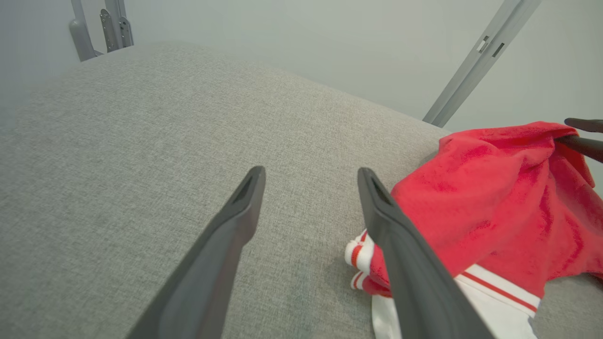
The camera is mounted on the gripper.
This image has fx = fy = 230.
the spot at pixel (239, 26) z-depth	635 millimetres
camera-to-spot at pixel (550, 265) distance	176 millimetres
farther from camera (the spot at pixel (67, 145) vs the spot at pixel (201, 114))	the spot at pixel (201, 114)
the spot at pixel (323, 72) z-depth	665 millimetres
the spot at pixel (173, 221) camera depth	154 millimetres
